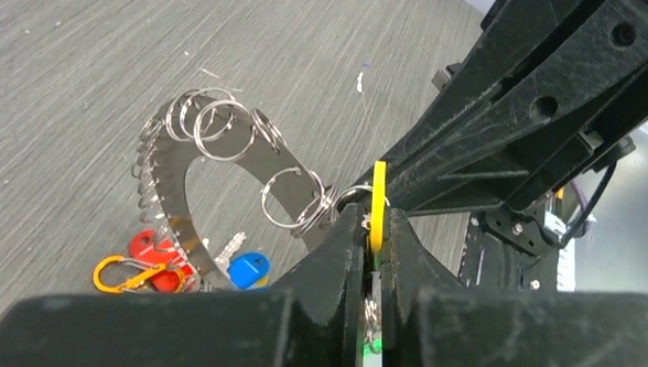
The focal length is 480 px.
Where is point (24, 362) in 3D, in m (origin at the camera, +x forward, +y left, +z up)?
(0.034, 0.019, -0.012)

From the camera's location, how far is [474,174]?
0.176 meters

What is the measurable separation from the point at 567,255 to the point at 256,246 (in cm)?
31.8

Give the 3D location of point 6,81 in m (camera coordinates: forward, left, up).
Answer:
(0.334, 0.208, 0.068)

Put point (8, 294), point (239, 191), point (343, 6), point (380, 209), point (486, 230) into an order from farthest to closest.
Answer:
point (343, 6) → point (486, 230) → point (239, 191) → point (8, 294) → point (380, 209)

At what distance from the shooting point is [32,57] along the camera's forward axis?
0.350 metres

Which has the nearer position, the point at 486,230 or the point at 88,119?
the point at 88,119

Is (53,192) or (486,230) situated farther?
(486,230)

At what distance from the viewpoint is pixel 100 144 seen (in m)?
0.338

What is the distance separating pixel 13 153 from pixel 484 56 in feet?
0.951

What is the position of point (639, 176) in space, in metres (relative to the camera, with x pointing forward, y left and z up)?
(0.604, -0.432, 0.008)

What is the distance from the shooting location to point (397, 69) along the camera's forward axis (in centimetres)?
50.8

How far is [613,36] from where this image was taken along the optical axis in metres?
0.137

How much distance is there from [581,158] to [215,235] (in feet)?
0.789

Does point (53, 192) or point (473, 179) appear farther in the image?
point (53, 192)

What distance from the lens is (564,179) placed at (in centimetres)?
18.8

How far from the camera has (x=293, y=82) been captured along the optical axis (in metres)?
0.437

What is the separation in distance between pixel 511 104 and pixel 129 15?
350 mm

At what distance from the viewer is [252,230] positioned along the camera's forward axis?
34.9 centimetres

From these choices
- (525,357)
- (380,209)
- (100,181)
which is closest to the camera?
(525,357)

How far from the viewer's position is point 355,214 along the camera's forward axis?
13.0 centimetres

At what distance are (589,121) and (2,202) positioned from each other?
0.313m

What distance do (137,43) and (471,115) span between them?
0.314 m
